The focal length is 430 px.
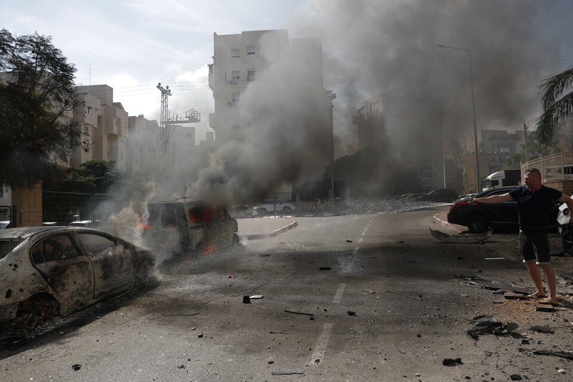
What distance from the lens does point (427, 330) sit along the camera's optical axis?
4.20 metres

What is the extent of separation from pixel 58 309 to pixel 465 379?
4.32 m

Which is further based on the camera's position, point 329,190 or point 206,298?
point 329,190

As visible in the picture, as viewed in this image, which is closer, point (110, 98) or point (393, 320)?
point (393, 320)

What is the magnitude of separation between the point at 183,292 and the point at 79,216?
340 inches

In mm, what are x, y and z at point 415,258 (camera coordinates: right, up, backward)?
(2642, -1379, -8883)

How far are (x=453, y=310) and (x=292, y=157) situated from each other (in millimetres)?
12503

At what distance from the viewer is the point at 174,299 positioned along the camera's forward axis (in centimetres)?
598

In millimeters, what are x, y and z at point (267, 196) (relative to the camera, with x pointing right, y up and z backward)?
(-708, -191, -16281)

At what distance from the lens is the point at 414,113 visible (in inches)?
848

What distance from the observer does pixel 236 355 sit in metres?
3.72

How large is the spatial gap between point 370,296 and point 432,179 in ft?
105

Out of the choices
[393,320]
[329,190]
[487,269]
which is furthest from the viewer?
[329,190]

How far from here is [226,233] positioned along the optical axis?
36.0ft

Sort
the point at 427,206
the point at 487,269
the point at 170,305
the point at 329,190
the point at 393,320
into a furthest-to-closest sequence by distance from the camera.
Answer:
1. the point at 427,206
2. the point at 329,190
3. the point at 487,269
4. the point at 170,305
5. the point at 393,320

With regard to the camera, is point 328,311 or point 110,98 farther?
point 110,98

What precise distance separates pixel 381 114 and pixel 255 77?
7620 millimetres

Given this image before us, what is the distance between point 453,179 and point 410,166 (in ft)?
84.0

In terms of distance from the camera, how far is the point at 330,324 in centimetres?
450

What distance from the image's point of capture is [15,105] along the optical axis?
427 inches

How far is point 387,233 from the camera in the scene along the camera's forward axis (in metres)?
14.5

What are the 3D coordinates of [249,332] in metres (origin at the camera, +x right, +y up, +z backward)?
(-0.37, -1.42, -4.34)

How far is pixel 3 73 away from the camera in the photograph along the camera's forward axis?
11375 mm
